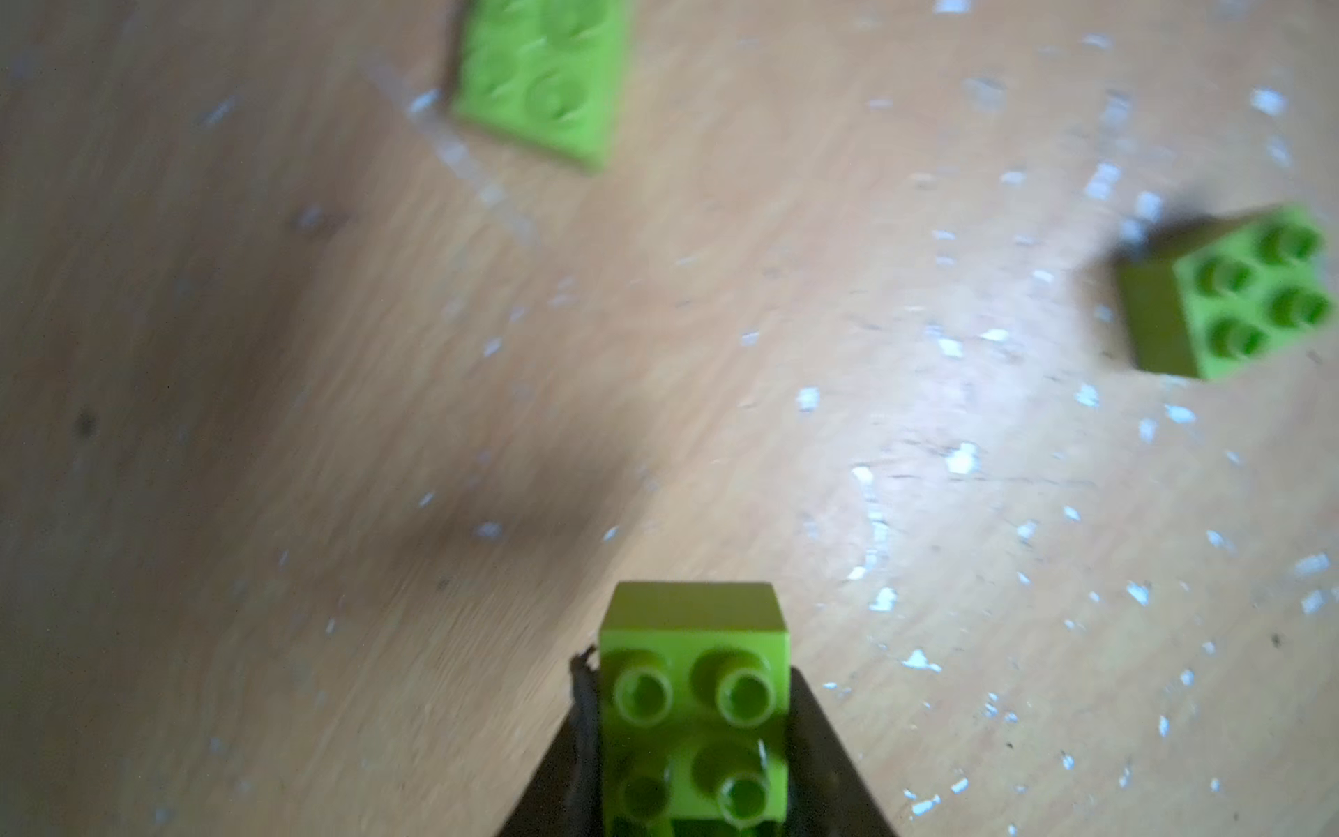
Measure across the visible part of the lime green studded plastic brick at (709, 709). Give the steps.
True size ≈ 3.0 cm
Edges: (600, 709), (788, 709)
Apparent size = 788 - 600 = 188 px
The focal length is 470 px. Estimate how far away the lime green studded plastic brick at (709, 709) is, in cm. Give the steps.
Depth = focal length × true size / apparent size = 470 × 3.0 / 188 = 7.5 cm
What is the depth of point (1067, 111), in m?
0.129
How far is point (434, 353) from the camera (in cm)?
13.8
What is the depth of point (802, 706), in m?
0.081
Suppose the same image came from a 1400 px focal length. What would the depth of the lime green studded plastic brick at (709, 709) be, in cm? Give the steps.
Depth = focal length × true size / apparent size = 1400 × 3.0 / 188 = 22.3 cm
